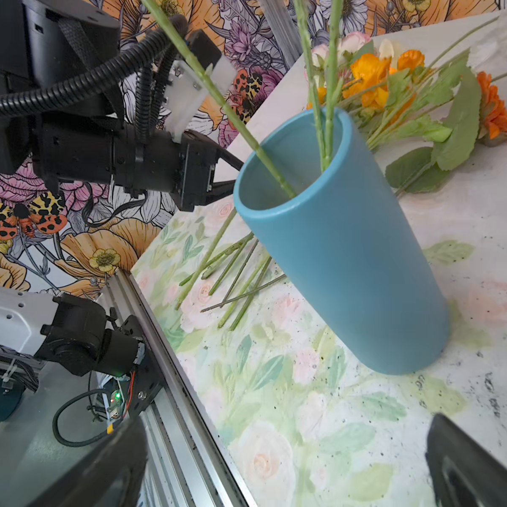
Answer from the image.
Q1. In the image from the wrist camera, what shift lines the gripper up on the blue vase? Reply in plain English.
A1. Getting the TCP in line with the blue vase takes 1.0in to the right and 1.5in up.

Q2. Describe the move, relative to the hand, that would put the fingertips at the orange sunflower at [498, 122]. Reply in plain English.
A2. Measured from the fingertips in the gripper frame, the orange sunflower at [498, 122] lies 9.2in to the right, 3.2in up and 10.9in forward.

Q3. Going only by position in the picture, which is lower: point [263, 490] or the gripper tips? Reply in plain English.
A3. In the picture, point [263, 490] appears lower than the gripper tips.

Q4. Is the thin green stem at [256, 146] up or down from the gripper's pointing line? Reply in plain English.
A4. In the gripper's own frame, the vertical direction toward the thin green stem at [256, 146] is up.

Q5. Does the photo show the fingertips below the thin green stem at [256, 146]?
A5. Yes.

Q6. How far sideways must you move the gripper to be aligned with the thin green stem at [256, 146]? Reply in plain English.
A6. The horizontal offset in the image from the tool tip to the thin green stem at [256, 146] is 0.6in to the left.

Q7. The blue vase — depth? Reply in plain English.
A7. Along the camera's viewing axis, the blue vase is 5.3in out.

